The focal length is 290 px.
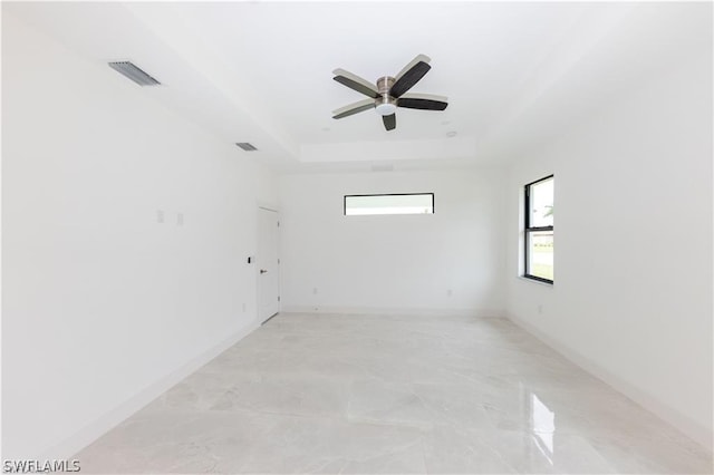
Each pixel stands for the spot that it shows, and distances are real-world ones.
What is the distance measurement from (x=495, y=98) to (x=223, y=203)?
3.31 meters

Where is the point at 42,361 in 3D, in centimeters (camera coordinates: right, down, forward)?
(-181, 72, 169)

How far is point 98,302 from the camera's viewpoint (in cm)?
204

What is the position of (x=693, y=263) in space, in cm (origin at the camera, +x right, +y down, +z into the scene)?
(220, 17, 192)

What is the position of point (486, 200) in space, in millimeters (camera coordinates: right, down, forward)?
(2266, -652, 5121)

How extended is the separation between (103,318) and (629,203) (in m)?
4.14

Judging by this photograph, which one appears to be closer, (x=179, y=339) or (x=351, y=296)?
(x=179, y=339)

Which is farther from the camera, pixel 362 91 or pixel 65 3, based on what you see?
pixel 362 91

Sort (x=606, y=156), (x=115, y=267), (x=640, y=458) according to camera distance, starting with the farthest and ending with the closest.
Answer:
(x=606, y=156) → (x=115, y=267) → (x=640, y=458)

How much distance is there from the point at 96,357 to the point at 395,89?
2.93 meters

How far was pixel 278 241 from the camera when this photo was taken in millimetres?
5402

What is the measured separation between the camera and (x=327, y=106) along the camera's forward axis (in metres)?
3.21

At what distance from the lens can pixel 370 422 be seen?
2156mm

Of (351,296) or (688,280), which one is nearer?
(688,280)

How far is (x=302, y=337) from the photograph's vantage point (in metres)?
4.07

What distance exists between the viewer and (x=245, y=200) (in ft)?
13.8

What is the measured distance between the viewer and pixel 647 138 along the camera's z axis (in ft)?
7.39

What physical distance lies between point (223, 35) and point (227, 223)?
2163 mm

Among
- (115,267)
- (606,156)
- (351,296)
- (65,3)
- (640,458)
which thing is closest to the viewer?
(65,3)

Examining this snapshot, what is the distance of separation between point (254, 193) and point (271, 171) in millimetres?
782

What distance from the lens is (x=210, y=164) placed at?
3367mm

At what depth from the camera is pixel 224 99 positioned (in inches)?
99.5

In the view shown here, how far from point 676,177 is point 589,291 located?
1.30 m
